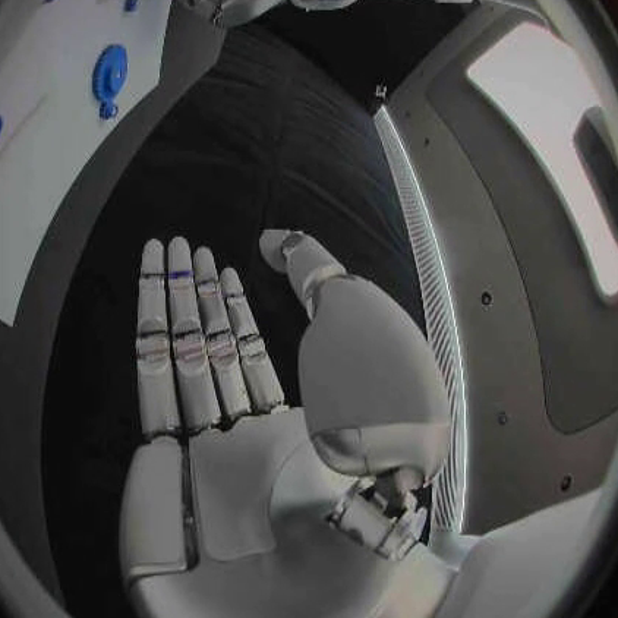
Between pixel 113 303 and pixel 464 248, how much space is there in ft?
6.337

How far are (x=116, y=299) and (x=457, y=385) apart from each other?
1620mm

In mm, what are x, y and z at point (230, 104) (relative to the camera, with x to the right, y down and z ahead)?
(-374, -824, 735)

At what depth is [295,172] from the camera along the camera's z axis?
876 millimetres

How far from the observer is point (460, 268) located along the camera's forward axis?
4.128 ft

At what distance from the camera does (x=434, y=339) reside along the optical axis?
1.156 metres

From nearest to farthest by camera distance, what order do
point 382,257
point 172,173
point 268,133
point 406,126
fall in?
point 172,173
point 268,133
point 382,257
point 406,126

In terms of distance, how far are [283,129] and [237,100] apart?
0.932 ft

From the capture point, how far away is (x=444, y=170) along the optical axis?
1432 millimetres

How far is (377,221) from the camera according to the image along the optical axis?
1.233 meters

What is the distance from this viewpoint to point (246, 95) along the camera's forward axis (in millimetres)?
817

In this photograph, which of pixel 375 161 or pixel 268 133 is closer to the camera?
pixel 268 133

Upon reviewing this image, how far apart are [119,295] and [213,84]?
3.283ft

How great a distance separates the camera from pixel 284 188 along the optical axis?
81.1cm

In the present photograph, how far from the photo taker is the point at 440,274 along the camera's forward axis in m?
1.357

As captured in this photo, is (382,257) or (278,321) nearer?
(278,321)

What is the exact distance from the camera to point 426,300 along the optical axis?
4.183 feet

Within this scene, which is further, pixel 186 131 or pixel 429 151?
pixel 429 151

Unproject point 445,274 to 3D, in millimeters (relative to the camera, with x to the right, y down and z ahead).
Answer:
(1082, -201, 1360)

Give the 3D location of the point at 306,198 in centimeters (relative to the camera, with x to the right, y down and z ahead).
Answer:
(-0.5, -41.7, 88.1)

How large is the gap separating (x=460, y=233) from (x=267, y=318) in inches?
61.70

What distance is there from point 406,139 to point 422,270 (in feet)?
4.739

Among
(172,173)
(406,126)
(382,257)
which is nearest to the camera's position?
(172,173)
